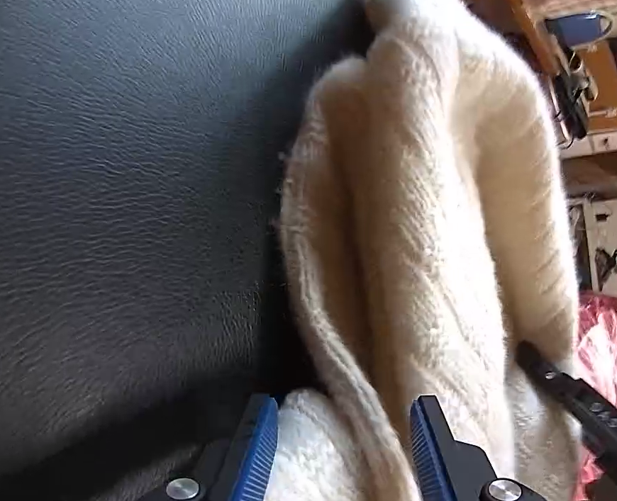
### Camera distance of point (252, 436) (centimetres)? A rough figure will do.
Close to 10 cm.

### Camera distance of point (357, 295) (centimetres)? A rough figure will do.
Close to 14 cm.

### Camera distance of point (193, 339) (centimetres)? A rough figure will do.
Close to 13 cm.

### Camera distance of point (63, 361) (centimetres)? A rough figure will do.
Close to 10 cm.

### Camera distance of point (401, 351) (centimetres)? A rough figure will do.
Close to 13 cm.

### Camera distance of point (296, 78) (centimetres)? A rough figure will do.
Close to 19 cm.

